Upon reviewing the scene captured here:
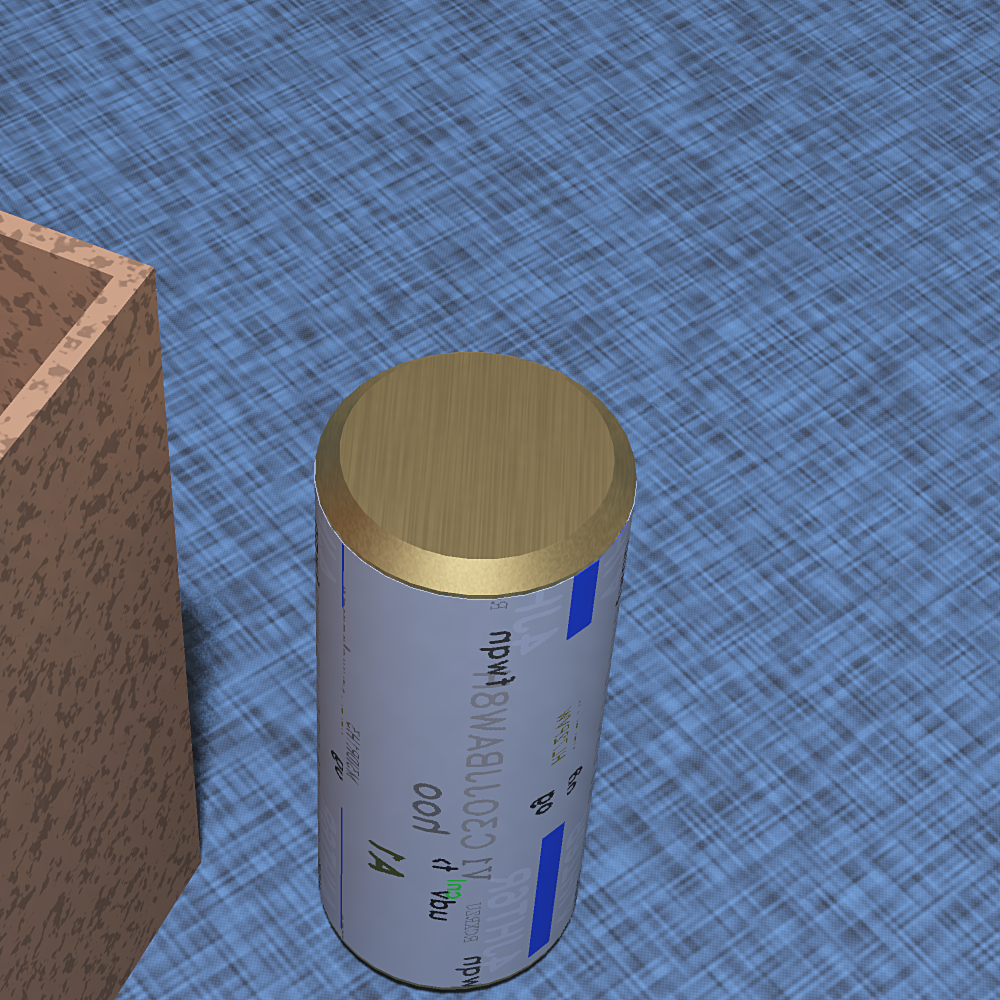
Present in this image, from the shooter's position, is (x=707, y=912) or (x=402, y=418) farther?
(x=707, y=912)

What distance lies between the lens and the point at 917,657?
0.544m

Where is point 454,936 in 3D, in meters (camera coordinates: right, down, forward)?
(-0.009, 0.083, 0.464)

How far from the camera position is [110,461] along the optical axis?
381 mm

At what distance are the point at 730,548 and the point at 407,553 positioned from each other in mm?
189

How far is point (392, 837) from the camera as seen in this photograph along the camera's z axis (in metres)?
0.442

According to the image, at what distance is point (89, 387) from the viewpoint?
0.364 m

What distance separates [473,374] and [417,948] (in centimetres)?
12.3

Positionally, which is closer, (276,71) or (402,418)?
(402,418)

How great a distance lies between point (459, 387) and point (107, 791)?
98 mm

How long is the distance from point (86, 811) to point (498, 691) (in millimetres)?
79

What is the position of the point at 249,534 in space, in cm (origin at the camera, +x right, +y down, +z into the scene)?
(-5.7, 0.8, 55.7)

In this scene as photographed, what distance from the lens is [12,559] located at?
360 mm

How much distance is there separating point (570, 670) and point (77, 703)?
0.082m

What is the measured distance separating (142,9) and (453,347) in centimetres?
15.3

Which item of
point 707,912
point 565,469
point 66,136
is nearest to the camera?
point 565,469

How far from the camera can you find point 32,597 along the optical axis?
1.220 feet

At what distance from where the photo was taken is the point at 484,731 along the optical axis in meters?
0.412

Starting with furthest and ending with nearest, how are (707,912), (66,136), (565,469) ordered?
(66,136) > (707,912) > (565,469)

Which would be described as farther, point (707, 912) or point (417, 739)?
point (707, 912)

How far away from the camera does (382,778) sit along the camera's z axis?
16.92 inches

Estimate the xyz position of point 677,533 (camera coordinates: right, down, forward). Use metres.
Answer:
(0.041, 0.008, 0.564)

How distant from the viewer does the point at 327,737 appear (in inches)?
17.33
